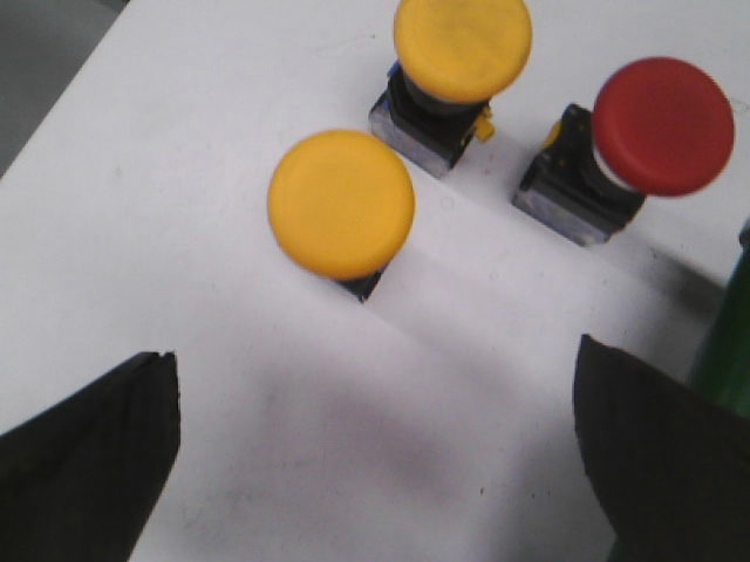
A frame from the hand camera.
Could you tell me whether the yellow button near <340, 193> would fit into a gap 2cm wide? Format: JSON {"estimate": false}
Could you tell me whether the red button near <662, 123> would fit into a gap 2cm wide? Format: JSON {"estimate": false}
what depth is the red button near <662, 123> at
Give it in centimeters. Format: JSON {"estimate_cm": 15.5}
Please give distance of the red button near <662, 123> from the yellow button near <340, 193>. Give it in centimeters. Format: JSON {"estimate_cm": 8.8}
